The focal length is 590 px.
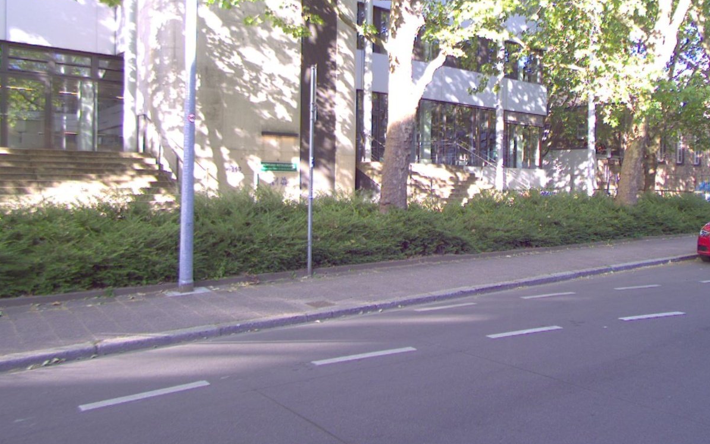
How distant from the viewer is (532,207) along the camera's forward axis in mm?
14750

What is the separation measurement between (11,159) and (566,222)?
43.3 feet

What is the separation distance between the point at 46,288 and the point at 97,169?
822 centimetres

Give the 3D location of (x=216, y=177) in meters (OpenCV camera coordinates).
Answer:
(-3.92, -1.25, 17.05)

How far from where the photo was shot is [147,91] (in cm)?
1705

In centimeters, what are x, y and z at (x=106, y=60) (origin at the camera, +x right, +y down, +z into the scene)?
(-994, -626, 2402)

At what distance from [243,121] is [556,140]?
122 ft

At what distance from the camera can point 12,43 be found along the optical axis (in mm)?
18335

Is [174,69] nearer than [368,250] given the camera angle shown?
No

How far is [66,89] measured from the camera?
28.2m

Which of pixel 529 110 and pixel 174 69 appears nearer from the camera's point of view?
pixel 174 69

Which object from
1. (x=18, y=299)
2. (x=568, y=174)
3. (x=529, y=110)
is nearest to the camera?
(x=18, y=299)

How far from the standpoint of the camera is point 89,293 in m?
7.66

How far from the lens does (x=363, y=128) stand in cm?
2139

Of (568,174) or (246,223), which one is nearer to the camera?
(246,223)

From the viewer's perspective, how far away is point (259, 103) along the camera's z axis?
17.7 metres

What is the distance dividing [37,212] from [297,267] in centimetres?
371

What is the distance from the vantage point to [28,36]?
18.3 metres

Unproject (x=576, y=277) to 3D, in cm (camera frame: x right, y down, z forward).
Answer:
(393, 95, 1034)

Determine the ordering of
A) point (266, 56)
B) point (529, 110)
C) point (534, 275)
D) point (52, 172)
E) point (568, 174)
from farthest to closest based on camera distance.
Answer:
point (568, 174) > point (529, 110) > point (266, 56) > point (52, 172) > point (534, 275)

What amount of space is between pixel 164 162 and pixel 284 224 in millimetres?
8208

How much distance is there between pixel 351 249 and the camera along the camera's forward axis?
10.2m

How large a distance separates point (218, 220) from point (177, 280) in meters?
1.29
